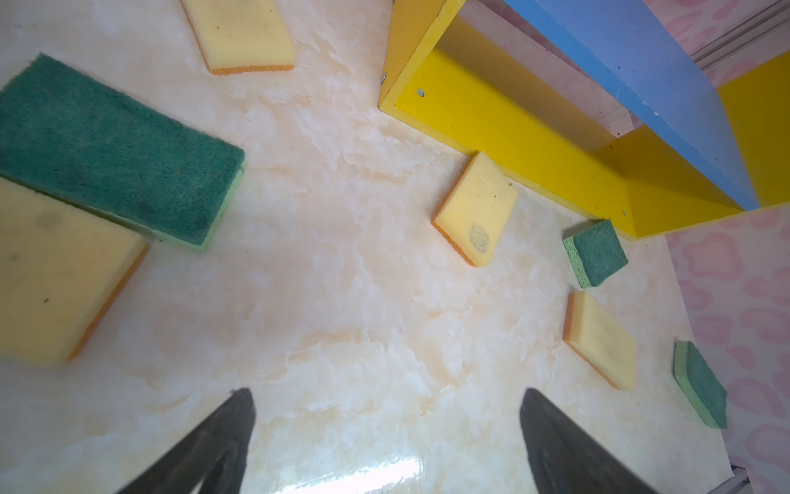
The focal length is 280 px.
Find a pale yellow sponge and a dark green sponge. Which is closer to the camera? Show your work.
Pale yellow sponge: at (602, 342), depth: about 34.2 cm
Dark green sponge: at (89, 146), depth: about 15.8 cm
Depths: 15.8 < 34.2
Answer: dark green sponge
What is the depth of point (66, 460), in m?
0.139
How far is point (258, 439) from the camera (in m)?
0.177
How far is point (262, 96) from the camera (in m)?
0.237
